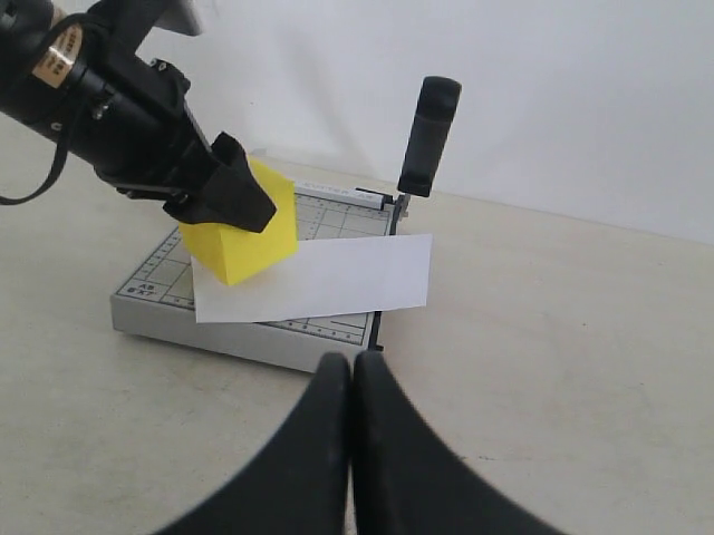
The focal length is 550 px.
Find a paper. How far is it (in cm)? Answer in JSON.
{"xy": [350, 275], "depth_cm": 42.7}
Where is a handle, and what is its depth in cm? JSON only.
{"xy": [440, 95], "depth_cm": 23.5}
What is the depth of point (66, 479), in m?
0.30
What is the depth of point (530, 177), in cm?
65.3
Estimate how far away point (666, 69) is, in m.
0.56
